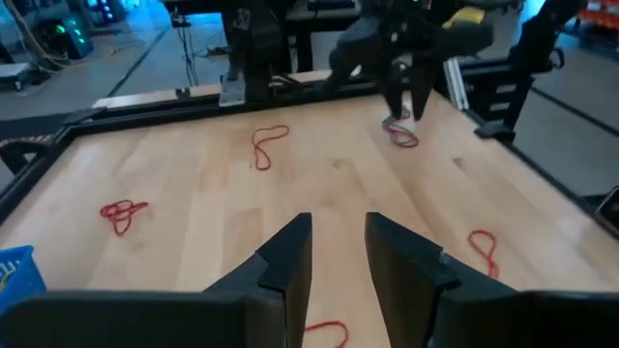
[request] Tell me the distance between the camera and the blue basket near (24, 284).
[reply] approximately 28.5 centimeters
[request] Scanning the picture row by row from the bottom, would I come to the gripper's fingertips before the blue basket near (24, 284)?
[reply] no
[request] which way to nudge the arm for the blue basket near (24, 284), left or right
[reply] left
